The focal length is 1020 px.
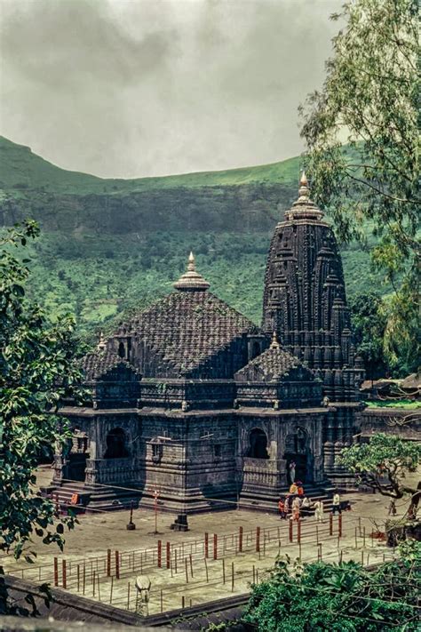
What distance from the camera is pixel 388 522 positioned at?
3130 cm

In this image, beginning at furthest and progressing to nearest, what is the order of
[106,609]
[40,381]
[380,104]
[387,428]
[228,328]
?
[387,428], [228,328], [380,104], [106,609], [40,381]

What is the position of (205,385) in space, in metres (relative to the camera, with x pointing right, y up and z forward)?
(-0.20, -2.84, 41.75)

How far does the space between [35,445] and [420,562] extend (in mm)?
10862

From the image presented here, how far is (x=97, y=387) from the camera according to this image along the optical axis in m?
41.8

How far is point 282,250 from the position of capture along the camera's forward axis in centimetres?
4966

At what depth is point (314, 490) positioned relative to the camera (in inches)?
1638

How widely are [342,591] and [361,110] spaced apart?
15372mm

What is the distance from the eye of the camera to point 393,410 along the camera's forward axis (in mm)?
63094

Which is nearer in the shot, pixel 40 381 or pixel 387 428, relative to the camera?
pixel 40 381

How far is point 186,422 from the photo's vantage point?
134 ft

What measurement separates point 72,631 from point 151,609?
17150 mm

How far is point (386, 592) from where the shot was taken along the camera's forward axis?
22.4 meters

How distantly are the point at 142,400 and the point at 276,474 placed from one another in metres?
6.52

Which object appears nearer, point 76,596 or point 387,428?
point 76,596

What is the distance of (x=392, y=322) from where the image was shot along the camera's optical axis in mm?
32375

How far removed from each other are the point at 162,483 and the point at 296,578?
18.6 meters

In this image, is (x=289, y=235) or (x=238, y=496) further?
(x=289, y=235)

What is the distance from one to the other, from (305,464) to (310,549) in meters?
11.9

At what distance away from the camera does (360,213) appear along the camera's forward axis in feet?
107

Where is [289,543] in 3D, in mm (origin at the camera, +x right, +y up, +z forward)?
(2549, -7292, 32625)

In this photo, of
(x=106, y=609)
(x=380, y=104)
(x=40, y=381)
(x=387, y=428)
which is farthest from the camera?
(x=387, y=428)

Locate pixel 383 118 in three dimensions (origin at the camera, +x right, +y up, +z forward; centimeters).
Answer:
(522, 596, 3077)
